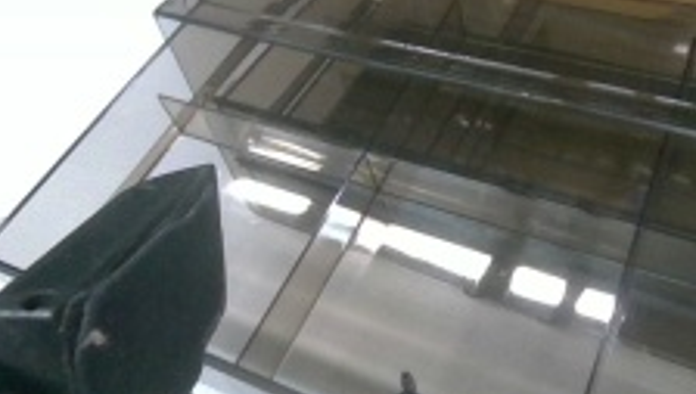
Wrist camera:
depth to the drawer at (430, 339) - 235 mm
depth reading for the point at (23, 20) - 421 mm
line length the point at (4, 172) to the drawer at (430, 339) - 222 mm
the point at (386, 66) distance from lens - 174 mm
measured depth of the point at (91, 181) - 196 mm
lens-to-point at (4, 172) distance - 336 mm
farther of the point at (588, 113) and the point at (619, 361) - the point at (619, 361)
